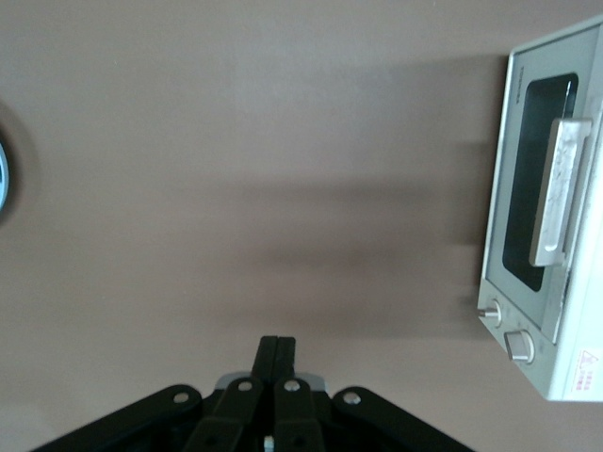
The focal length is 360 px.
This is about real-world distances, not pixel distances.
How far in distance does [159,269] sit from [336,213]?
28.6 centimetres

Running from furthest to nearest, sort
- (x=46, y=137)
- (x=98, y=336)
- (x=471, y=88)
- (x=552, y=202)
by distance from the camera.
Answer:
(x=98, y=336), (x=46, y=137), (x=471, y=88), (x=552, y=202)

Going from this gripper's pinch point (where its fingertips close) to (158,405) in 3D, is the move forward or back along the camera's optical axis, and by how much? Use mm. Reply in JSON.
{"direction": "back", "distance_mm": 58}

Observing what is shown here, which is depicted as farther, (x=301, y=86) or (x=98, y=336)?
(x=98, y=336)

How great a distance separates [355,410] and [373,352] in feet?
1.731

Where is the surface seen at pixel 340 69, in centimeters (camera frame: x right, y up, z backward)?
(4.6, 20.7, -47.5)

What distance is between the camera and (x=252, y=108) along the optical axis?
19.36 inches

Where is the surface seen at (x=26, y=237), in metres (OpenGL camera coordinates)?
(-0.427, -0.017, -0.550)

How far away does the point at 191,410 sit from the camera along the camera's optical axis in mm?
100

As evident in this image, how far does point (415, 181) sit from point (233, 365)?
416 millimetres

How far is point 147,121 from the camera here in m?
0.499

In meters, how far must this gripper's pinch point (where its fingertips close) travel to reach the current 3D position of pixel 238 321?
0.448

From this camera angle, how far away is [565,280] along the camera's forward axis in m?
0.340

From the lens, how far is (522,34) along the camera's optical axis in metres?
0.458

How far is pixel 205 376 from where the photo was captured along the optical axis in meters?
0.610

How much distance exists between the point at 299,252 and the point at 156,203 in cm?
22.1

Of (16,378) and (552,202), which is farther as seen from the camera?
(16,378)

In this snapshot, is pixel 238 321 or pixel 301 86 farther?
pixel 238 321

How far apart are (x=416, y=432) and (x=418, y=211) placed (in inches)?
18.21

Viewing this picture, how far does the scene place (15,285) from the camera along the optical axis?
22.54 inches

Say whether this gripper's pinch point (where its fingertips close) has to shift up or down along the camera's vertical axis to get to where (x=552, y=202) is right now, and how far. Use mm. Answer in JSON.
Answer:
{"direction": "up", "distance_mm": 75}

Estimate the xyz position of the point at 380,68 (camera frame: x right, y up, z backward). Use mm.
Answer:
(97, 208, -474)

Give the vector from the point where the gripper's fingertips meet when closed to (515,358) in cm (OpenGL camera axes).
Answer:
(24.3, -9.3, -24.5)

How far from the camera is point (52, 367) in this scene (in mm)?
612

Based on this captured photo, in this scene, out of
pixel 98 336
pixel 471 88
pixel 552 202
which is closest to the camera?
pixel 552 202

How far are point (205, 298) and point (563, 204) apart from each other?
0.481m

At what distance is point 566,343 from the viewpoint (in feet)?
1.141
